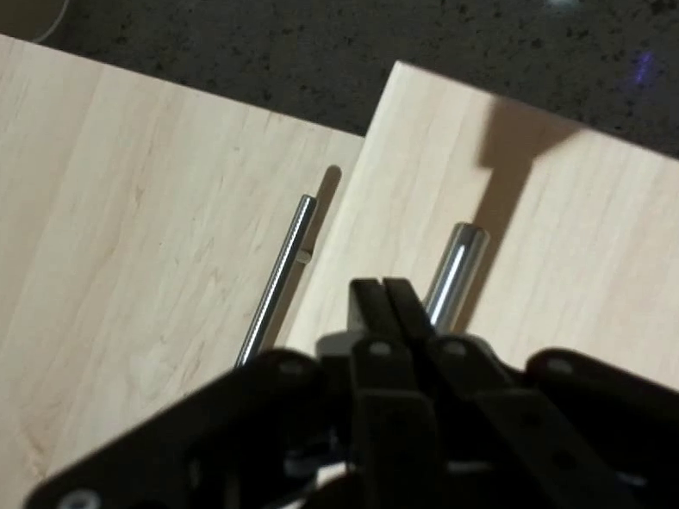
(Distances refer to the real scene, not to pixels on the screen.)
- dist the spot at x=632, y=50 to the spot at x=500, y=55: 0.127 m
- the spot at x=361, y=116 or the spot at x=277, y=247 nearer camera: the spot at x=277, y=247
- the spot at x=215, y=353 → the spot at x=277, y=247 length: 0.084 m
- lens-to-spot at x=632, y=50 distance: 0.674 m
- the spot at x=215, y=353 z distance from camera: 0.427 m
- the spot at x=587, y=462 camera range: 0.093 m
